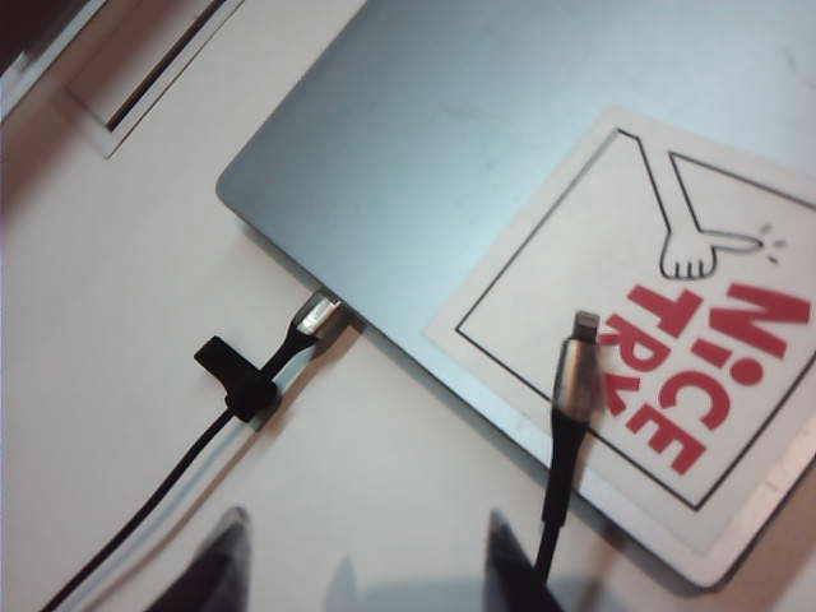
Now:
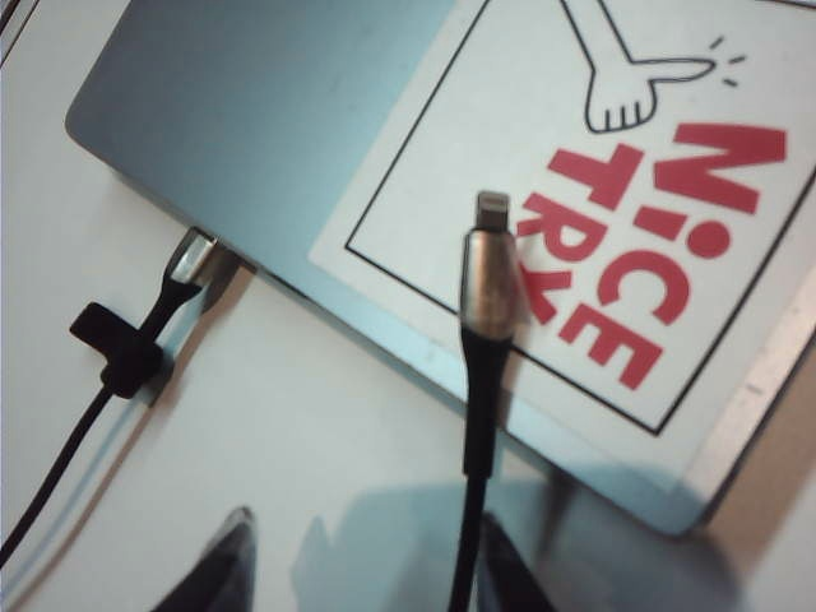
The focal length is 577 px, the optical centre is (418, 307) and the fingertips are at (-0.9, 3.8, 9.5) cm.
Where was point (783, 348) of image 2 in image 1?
[795, 459]
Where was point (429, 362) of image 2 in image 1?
[518, 431]
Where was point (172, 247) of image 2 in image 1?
[297, 303]
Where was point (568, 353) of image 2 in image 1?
[632, 440]
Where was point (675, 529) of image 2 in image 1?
[704, 582]
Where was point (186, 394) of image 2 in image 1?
[290, 425]
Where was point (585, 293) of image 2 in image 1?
[649, 397]
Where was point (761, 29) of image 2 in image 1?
[798, 226]
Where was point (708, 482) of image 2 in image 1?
[732, 549]
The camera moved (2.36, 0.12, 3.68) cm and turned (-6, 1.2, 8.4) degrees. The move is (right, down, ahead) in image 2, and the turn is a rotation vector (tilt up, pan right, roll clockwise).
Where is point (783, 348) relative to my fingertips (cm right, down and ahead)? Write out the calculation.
Same point in image 1: (795, 459)
Lens distortion: small
Corrected for the turn = (795, 459) rotated by (6, -1.2, -8.4) degrees = (785, 341)
Parallax in y = 341 - 348 = -7 px, too small to triangulate
Depth by eye ≈ 8.7 cm
Right of the camera = (x - centre x) · depth / focal length = (783 - 418) · 8.7 / 577 = 5.5 cm
Down from the camera = (y - centre y) · depth / focal length = (348 - 307) · 8.7 / 577 = 0.6 cm
Offset = (right, down, depth) - fingertips = (5.5, 0.6, 8.7) - (-0.9, 3.8, 9.5) = (6.4, -3.2, -0.8) cm
If I closed now, would that point be between the fingertips? no
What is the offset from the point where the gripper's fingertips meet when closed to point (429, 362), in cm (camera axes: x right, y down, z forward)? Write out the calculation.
Same point in image 1: (518, 431)
Lens distortion: small
Corrected for the turn = (518, 431) rotated by (6, -1.2, -8.4) degrees = (517, 354)
Parallax in x = 517 - 429 = 88 px
Pixels from centre = 517 - 418 = 99 px
Depth = (focal length · move right - pixels from centre · move ahead) / parallax = (577 · 2.36 - 99 · 3.68) / 88 = (1361.72 - 364.32) / 88 = 997.4 / 88 = 11.3 cm
Right of the camera = (x - centre x) · depth / focal length = (429 - 418) · 11.3 / 577 = 0.2 cm
Down from the camera = (y - centre y) · depth / focal length = (362 - 307) · 11.3 / 577 = 1.1 cm
Offset = (right, down, depth) - fingertips = (0.2, 1.1, 11.3) - (-0.9, 3.8, 9.5) = (1.1, -2.7, 1.8) cm
If I closed now, would that point be between the fingertips? no
